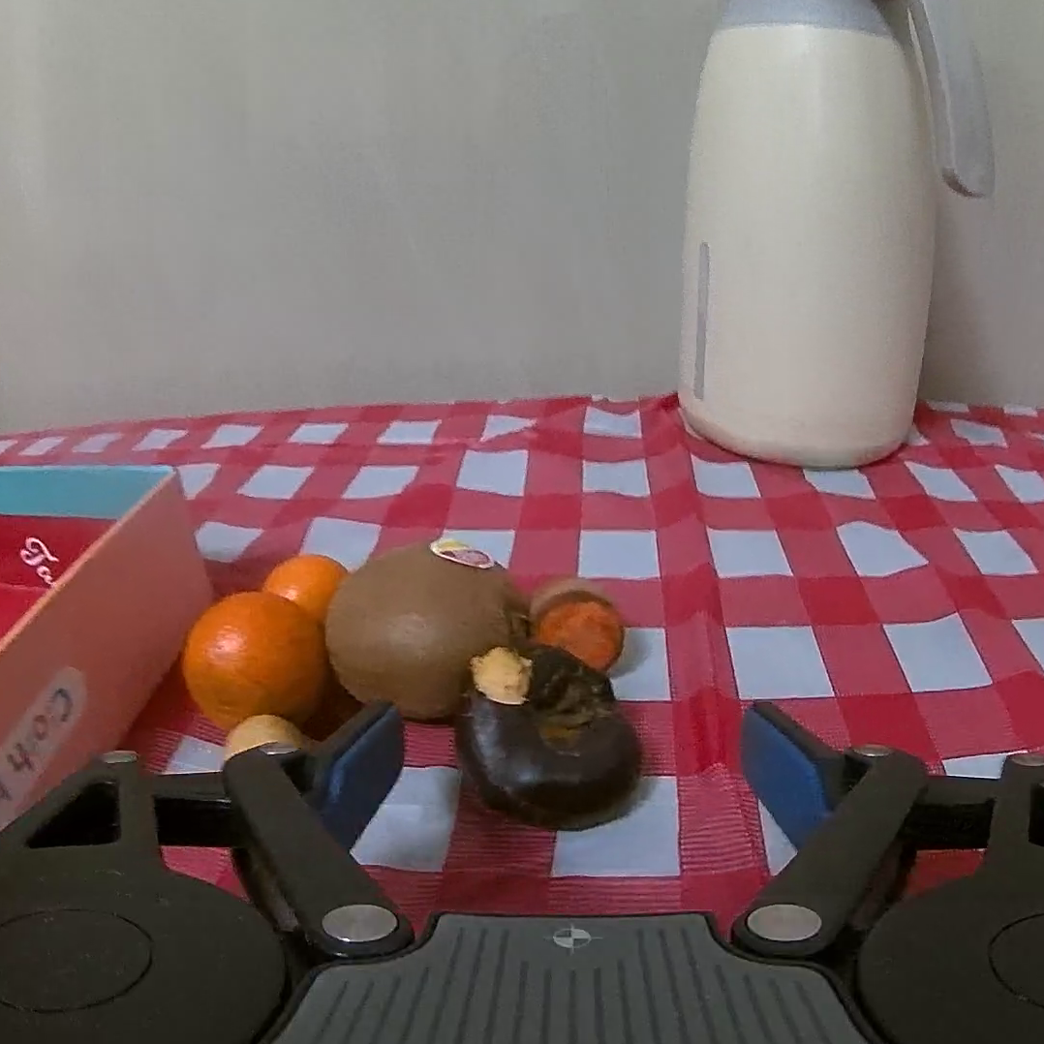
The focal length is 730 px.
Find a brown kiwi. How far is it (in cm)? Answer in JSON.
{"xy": [423, 631], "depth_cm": 18.4}
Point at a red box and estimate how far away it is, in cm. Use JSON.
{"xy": [89, 636], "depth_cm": 17.1}
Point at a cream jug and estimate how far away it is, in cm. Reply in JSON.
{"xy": [811, 200], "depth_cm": 27.4}
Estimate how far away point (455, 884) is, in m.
0.15
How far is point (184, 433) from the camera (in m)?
0.40
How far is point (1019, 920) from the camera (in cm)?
5.4
